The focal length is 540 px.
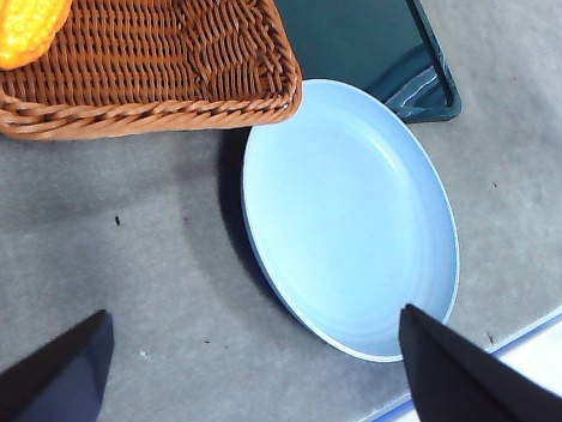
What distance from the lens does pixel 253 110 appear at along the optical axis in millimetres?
300

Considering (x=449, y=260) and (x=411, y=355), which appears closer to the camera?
(x=411, y=355)

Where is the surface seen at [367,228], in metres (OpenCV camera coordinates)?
(0.065, 0.013, 0.413)

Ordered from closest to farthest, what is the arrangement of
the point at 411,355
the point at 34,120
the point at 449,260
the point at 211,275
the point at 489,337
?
the point at 411,355 → the point at 34,120 → the point at 211,275 → the point at 449,260 → the point at 489,337

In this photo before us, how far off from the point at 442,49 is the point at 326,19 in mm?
172

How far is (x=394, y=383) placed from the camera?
1.240 ft

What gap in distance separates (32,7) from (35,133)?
0.076m

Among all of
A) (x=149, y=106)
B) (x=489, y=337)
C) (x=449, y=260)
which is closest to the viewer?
(x=149, y=106)

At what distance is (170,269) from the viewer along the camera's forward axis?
0.307m

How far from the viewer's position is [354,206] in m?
0.412

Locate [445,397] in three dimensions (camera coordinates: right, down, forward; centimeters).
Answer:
(2.9, 3.3, 10.0)

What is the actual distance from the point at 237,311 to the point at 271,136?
125 mm

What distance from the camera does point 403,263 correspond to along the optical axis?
423mm

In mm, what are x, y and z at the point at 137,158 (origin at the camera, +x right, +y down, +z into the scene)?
(-85, -31, 318)

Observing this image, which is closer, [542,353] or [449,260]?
[449,260]

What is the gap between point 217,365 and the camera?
0.997 ft

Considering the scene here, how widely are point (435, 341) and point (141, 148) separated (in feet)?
0.833

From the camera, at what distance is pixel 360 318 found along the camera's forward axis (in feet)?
1.224

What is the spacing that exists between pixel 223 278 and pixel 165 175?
0.233 ft

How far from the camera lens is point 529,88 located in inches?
26.76

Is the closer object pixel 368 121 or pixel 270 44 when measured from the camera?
pixel 270 44

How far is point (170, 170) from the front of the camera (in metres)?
0.329

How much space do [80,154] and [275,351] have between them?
0.528 feet
